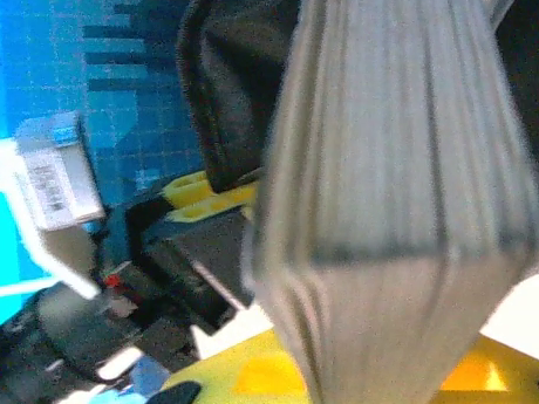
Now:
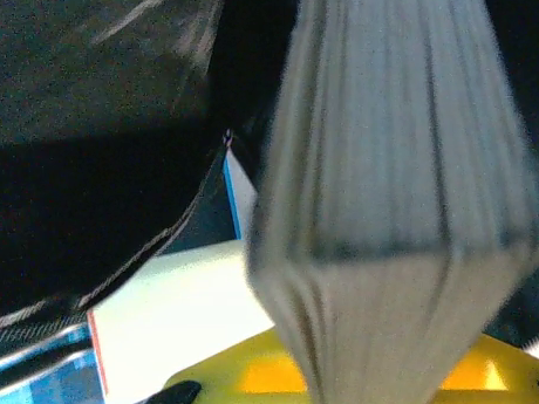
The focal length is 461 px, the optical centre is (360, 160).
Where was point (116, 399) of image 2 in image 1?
hidden
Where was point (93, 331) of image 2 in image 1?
hidden
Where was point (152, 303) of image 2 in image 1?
hidden
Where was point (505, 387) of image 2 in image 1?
on the gripper
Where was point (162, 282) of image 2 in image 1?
hidden
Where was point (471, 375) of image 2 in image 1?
on the gripper
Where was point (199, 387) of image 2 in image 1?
on the gripper
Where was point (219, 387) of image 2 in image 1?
on the gripper
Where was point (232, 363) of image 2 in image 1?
on the gripper
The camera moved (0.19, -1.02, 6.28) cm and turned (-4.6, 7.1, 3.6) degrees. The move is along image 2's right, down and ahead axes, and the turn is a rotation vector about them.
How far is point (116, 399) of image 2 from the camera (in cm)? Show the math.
Match in image 1: hidden, so can't triangulate
Depth by eye ≈ 46.1 cm
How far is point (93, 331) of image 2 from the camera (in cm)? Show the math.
Match in image 1: hidden, so can't triangulate
Depth by eye ≈ 45.4 cm
